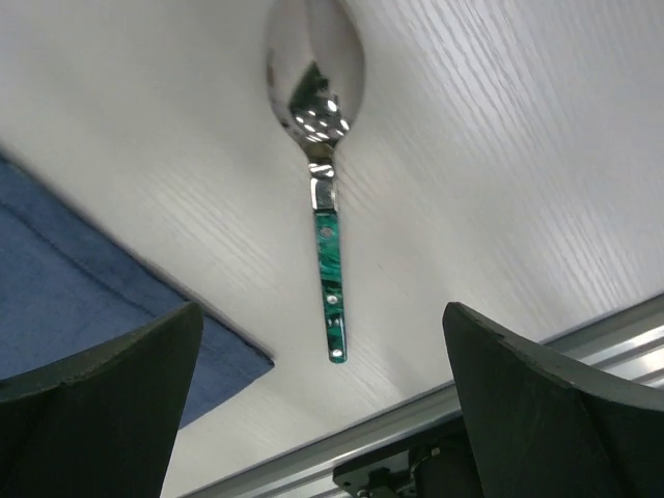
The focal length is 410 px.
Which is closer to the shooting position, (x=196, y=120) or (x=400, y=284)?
(x=196, y=120)

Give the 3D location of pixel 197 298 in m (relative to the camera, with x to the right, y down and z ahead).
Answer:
(-0.083, 0.028, 0.251)

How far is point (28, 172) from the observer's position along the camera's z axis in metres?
0.207

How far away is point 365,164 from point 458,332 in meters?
0.099

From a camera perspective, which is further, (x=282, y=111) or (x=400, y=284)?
(x=400, y=284)

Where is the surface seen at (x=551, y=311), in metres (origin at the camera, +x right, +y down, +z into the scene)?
(0.135, 0.036, 0.248)

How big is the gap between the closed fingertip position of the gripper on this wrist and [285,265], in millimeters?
89

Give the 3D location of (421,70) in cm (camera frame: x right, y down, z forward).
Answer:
(3.9, -7.9, 17.5)

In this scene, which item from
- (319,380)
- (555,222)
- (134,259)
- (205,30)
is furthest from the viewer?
(319,380)

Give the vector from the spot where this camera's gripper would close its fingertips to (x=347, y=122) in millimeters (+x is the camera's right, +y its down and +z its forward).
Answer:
(10, -78, 32)

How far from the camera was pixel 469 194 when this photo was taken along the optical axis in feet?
0.678

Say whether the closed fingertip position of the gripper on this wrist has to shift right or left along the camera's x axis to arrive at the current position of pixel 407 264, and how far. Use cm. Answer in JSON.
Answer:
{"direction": "right", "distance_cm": 4.7}

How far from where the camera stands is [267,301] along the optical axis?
0.820ft

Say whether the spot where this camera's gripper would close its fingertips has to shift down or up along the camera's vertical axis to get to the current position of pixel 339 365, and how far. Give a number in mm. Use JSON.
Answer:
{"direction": "down", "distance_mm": 58}

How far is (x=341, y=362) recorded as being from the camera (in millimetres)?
267

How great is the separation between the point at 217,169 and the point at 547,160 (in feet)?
0.531

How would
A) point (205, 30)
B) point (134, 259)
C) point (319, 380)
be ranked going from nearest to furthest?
point (205, 30)
point (134, 259)
point (319, 380)

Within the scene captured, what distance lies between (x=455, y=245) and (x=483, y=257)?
1.9 cm

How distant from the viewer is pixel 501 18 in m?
0.163

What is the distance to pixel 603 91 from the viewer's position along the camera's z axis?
177 mm

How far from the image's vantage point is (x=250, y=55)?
174 millimetres

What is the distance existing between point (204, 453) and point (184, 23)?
0.327 metres

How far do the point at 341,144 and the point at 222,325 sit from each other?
0.141 metres

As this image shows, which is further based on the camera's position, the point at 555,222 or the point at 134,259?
the point at 134,259

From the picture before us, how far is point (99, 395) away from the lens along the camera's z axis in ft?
0.268

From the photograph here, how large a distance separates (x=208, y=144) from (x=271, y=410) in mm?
208

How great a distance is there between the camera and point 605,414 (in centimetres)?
6.4
